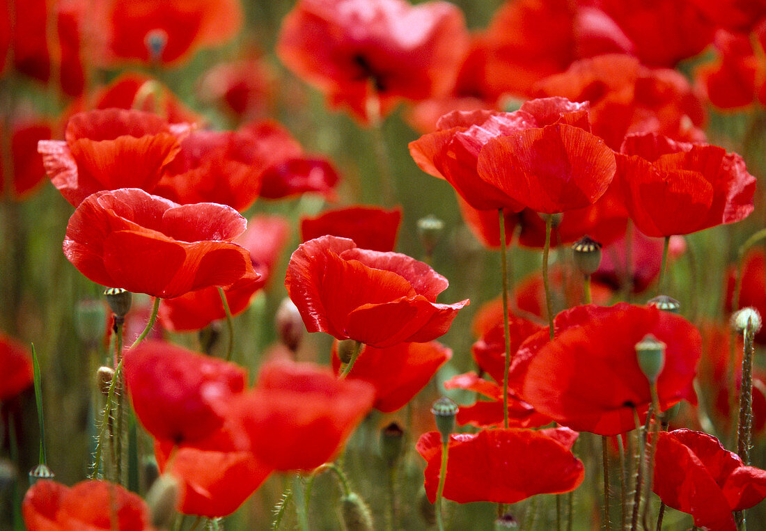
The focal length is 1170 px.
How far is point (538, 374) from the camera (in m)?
0.40
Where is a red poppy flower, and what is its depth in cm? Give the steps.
Pixel: (604, 366)
Edges: (510, 384), (699, 349)
Apparent size = √((699 - 510)² + (384 - 349)²) = 192 px
True size ≈ 6.5 cm
Distance from the camera = focal length × true size / apparent size = 1170 × 6.5 / 192 = 39.6 cm
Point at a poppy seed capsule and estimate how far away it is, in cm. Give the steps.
Pixel: (650, 356)
Edges: (648, 333), (653, 383)
Apparent size = √((653 - 648)² + (383 - 333)²) = 50 px
True size ≈ 1.6 cm
Distance from the camera = focal length × true size / apparent size = 1170 × 1.6 / 50 = 37.4 cm
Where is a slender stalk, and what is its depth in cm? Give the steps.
Pixel: (505, 318)
Edges: (501, 208), (505, 429)
Apparent size = √((505 - 501)² + (429 - 208)²) = 221 px
True size ≈ 8.4 cm
Distance from the camera = focal length × true size / apparent size = 1170 × 8.4 / 221 = 44.5 cm
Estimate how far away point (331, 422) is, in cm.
33.6
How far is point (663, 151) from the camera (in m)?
0.47
